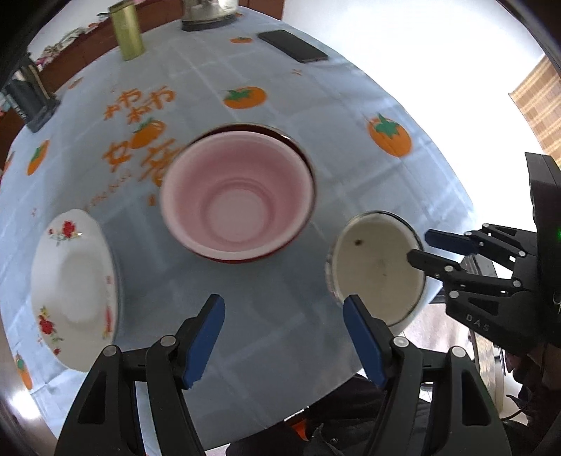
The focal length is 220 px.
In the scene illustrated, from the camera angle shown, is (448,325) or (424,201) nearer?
(424,201)

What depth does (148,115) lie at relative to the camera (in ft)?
0.762

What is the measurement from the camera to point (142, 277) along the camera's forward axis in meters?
0.189

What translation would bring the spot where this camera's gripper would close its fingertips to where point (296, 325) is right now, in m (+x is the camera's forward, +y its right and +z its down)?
(0.070, 0.013, 0.048)

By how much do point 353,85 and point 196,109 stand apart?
270mm

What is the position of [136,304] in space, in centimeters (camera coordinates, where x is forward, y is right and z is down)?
(18.2, -15.4, 6.6)

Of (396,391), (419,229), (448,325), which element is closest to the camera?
(396,391)

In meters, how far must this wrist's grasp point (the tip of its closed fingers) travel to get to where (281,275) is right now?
0.078

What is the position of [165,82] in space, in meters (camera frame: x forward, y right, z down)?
(0.251, -0.199, -0.269)

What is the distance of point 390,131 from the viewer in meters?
0.277

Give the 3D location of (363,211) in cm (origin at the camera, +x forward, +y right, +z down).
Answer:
(23.6, 9.4, -3.5)

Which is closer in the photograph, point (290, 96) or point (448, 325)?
point (290, 96)

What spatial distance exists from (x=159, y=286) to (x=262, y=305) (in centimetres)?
10.7

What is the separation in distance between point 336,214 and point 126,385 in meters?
0.231

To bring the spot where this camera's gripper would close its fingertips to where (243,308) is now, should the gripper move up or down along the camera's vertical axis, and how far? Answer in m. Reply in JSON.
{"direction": "down", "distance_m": 0.029}

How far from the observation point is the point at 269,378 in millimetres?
185

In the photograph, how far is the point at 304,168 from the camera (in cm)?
16.7

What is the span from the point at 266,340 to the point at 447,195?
336 millimetres

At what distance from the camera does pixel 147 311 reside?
7.19 inches

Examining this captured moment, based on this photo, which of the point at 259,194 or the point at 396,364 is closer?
the point at 396,364

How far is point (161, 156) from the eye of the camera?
0.220 metres

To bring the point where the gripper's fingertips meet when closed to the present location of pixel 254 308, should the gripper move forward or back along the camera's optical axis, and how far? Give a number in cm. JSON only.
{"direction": "forward", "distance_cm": 6.8}

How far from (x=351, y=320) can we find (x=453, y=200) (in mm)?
313

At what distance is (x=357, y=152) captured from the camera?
10.07 inches

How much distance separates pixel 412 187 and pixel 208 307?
291 mm

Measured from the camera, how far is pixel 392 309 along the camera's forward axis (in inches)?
7.42

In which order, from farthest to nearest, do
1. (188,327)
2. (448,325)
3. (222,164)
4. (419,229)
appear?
(448,325), (419,229), (222,164), (188,327)
